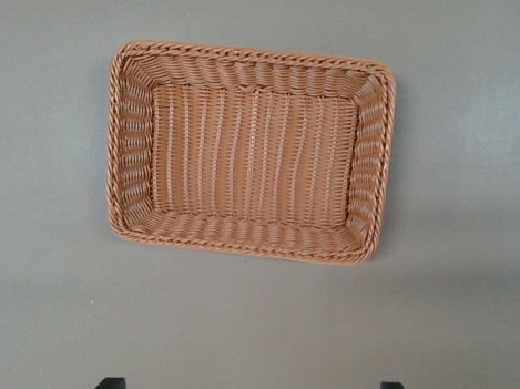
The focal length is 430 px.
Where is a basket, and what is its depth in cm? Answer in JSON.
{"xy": [253, 152], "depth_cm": 57.8}
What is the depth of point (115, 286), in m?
0.617
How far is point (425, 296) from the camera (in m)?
0.597
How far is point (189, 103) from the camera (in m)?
0.571
